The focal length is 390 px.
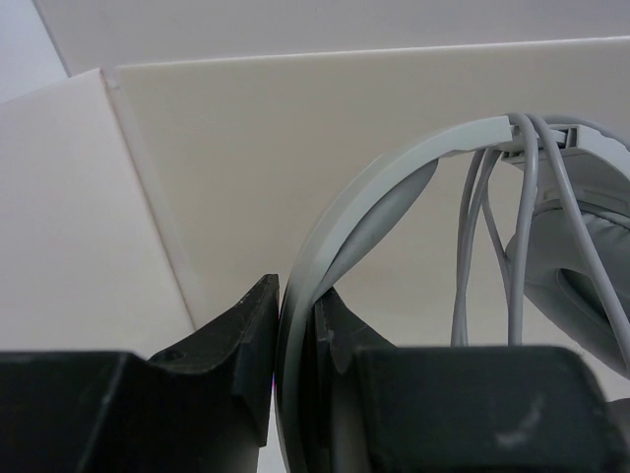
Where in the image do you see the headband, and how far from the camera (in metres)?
(389, 169), 0.124 metres

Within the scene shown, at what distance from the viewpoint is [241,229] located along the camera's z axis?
0.561 meters

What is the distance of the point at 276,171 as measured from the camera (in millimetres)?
484

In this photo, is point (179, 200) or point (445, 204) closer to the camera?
point (445, 204)

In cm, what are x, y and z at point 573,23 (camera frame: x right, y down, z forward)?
(21.7, -18.5, 32.3)

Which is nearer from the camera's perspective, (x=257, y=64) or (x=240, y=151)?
(x=257, y=64)

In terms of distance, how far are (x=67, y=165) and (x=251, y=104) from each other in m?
0.232

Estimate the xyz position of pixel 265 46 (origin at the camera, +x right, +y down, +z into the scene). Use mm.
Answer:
(-55, -205, 402)

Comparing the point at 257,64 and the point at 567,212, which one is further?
the point at 257,64

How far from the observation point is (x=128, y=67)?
1.506ft

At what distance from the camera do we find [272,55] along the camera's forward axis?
0.404 metres

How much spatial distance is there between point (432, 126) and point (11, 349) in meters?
0.510

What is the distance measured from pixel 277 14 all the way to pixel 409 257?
0.320 metres

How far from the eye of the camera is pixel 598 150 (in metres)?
0.140

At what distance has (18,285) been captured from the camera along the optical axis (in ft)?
1.356

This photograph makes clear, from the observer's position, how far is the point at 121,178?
0.538 m

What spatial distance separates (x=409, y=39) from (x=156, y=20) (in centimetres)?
27.6

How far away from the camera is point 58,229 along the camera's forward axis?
0.453 m
